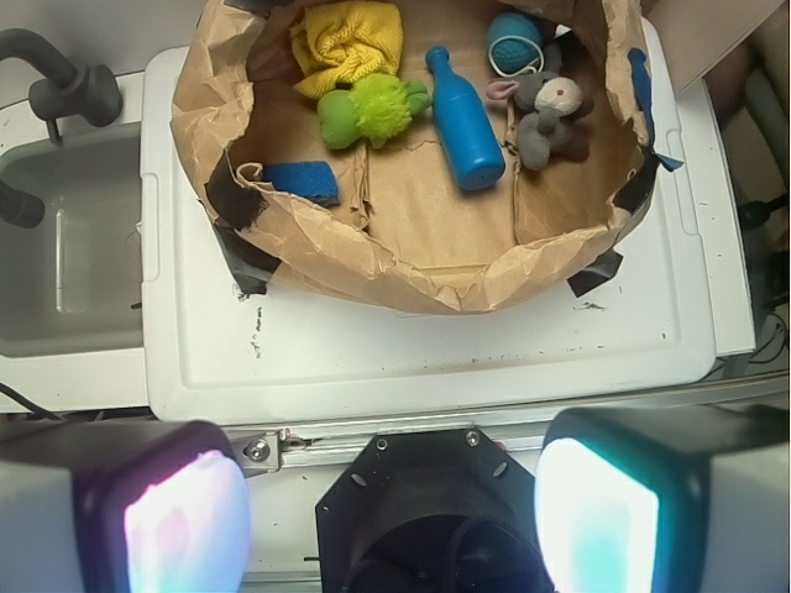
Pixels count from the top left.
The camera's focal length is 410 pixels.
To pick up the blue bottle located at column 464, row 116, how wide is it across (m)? 0.033 m wide.
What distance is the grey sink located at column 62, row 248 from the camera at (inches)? I'd estimate 15.1 in.
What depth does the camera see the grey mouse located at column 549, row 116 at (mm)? About 250 mm.
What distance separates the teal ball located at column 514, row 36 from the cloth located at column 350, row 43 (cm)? Just about 10.9 cm.
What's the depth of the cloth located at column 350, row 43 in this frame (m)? It's 0.264 m away.
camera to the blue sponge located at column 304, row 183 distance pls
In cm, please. Approximately 27.0 cm.
